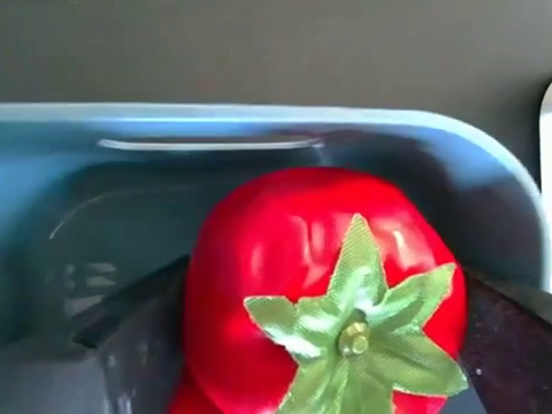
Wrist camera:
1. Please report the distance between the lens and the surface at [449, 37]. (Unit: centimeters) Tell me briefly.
Depth: 15.8 cm.
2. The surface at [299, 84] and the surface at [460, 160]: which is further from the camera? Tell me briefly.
The surface at [299, 84] is farther.
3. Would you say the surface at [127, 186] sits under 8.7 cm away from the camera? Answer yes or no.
No
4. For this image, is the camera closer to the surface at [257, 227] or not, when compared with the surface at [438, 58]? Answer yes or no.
Yes
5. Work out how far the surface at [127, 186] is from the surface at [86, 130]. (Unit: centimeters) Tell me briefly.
I'd say 6.7 cm.
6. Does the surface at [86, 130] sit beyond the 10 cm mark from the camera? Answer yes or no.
No
